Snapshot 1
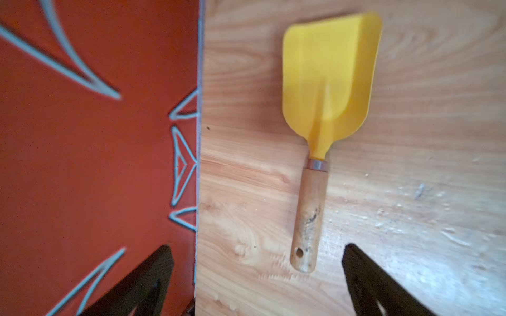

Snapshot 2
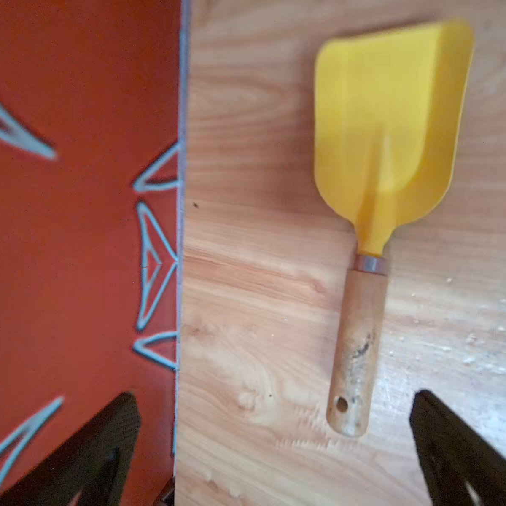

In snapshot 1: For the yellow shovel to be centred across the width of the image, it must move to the left.
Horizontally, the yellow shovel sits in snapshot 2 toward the right.
